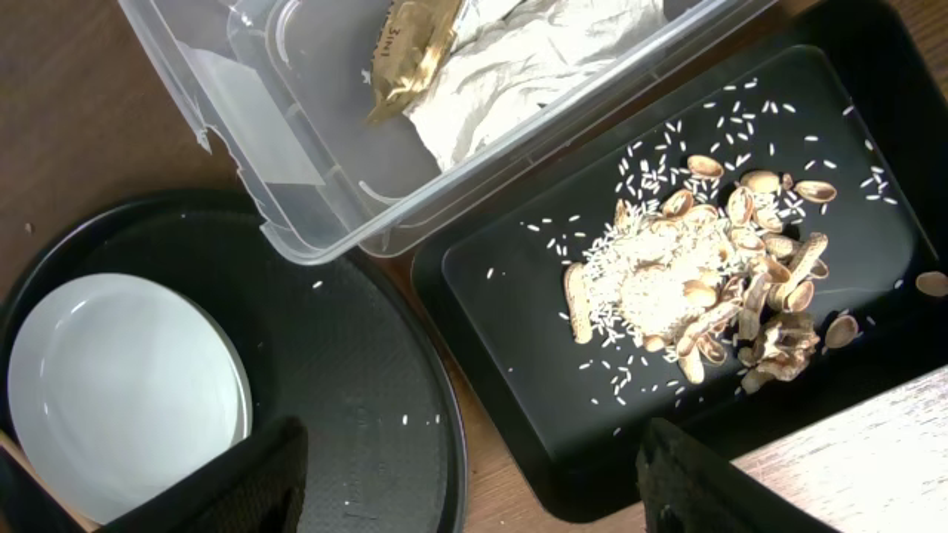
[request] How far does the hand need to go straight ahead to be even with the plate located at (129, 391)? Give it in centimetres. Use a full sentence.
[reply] Measured along the approach axis, the fingertips are short of the plate located at (129, 391) by 20.6 cm.
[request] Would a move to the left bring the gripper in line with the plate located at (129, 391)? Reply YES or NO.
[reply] YES.
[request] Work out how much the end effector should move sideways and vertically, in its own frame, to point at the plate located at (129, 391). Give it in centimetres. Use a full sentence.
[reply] To line the gripper up with the plate located at (129, 391) in its own frame, it should move 25.1 cm to the left and 15.9 cm down.
